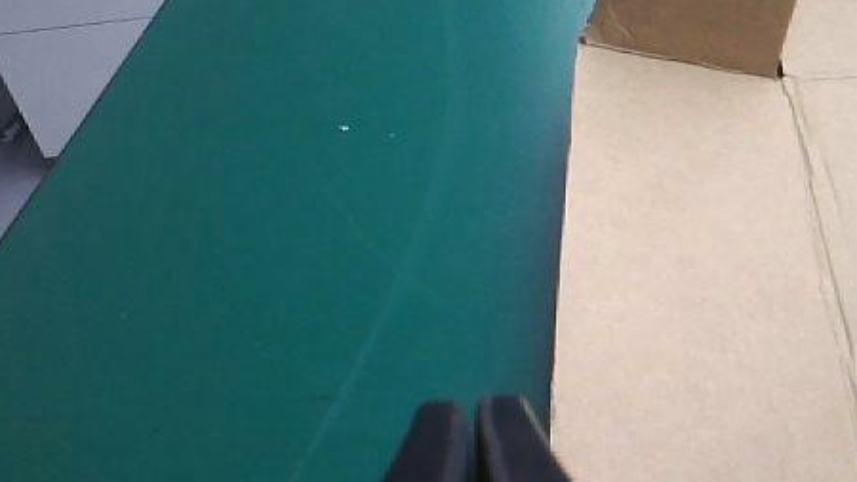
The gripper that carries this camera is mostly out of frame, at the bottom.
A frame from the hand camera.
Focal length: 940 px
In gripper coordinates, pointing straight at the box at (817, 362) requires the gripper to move down.
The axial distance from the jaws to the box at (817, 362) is 7 inches.
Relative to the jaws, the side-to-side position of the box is 5 inches to the right.
